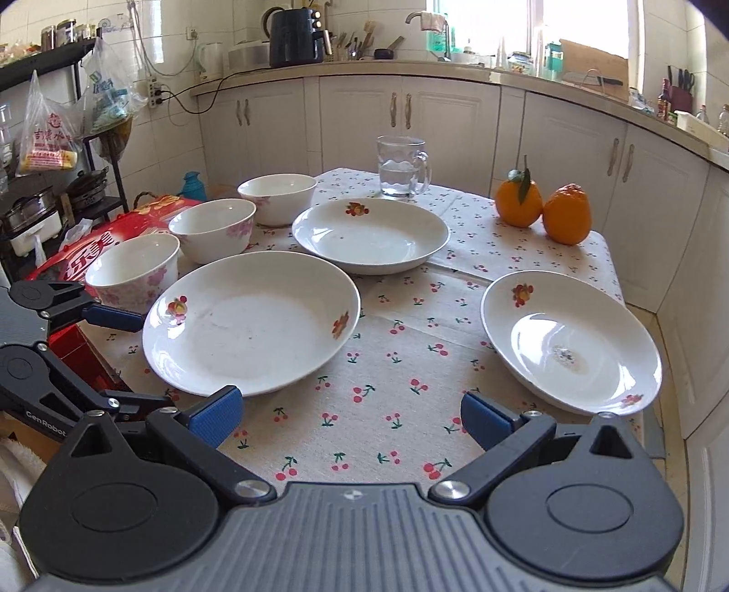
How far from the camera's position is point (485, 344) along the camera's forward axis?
274 mm

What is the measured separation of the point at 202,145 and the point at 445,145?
142.1 cm

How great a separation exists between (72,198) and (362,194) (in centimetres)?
132.4

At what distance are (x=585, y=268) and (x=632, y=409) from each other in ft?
0.92

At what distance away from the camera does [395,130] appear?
1.18m

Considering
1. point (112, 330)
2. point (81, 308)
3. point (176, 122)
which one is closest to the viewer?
point (81, 308)

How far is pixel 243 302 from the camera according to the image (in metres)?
0.31

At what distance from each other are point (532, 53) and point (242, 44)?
55.76 inches

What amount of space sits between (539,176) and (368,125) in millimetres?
696

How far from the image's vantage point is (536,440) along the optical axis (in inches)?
2.89

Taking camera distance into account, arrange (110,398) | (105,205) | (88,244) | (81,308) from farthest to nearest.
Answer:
(105,205), (88,244), (81,308), (110,398)

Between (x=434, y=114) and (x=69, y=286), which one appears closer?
(x=69, y=286)

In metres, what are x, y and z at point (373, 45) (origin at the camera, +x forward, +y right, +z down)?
(1.369, 0.107, -1.400)

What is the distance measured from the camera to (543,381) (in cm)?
23.1

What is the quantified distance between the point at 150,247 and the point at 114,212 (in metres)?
1.42

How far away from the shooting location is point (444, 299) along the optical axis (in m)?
0.33

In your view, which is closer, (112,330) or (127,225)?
(112,330)

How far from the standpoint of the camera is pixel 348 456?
19.7 centimetres

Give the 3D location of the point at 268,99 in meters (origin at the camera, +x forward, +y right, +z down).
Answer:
(1.345, -0.404, -1.008)

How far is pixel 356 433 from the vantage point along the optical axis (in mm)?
211

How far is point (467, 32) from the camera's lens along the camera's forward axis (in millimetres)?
1169

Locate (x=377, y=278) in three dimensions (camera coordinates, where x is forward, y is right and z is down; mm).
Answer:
(350, 25, -35)

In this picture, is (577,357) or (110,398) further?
(577,357)
